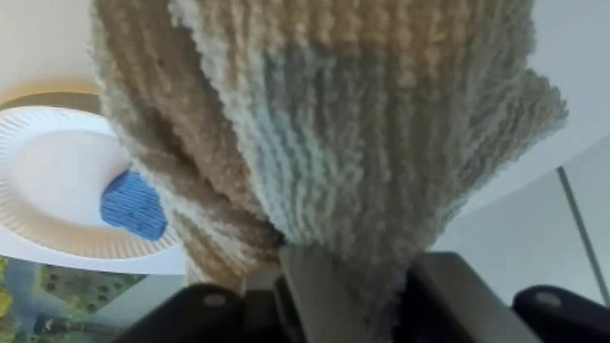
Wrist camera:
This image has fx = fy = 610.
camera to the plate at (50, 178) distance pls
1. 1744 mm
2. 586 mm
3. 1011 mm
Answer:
2
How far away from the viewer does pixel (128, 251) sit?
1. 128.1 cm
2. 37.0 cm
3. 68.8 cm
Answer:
3
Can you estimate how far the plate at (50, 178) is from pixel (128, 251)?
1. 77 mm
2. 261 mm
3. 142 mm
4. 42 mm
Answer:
3
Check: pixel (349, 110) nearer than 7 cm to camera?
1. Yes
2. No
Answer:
2
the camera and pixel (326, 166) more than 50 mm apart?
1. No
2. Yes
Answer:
2
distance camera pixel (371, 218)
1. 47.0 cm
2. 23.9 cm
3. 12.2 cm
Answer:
3
